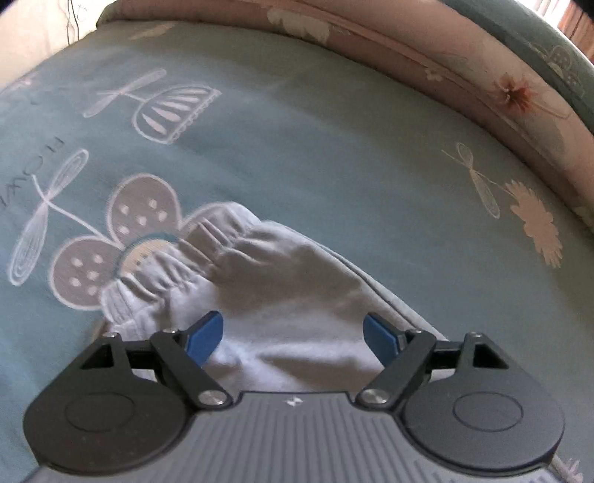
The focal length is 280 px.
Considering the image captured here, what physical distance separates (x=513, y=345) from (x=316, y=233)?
0.654ft

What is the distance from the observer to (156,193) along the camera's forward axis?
0.176m

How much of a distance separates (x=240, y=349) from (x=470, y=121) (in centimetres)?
45.0

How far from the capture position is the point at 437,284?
0.187m

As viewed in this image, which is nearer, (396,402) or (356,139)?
(396,402)

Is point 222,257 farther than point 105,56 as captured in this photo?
No

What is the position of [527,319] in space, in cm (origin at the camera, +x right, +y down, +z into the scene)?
(22.3, 6.8, 19.1)

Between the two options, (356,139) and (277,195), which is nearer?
(277,195)

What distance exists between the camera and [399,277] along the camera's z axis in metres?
0.183

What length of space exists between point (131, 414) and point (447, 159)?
1.110ft

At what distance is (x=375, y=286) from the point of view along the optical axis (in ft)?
0.563

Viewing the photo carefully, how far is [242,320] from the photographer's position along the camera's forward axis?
149mm

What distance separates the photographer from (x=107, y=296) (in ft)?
0.441

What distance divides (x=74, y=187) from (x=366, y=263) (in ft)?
0.770

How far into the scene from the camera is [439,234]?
0.211 meters

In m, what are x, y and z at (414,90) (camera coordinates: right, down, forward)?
(0.180, -0.244, 0.346)

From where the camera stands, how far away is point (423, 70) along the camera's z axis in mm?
326

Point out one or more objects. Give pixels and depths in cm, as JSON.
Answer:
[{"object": "gathered elastic cuff", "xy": [178, 268], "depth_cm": 15.2}]
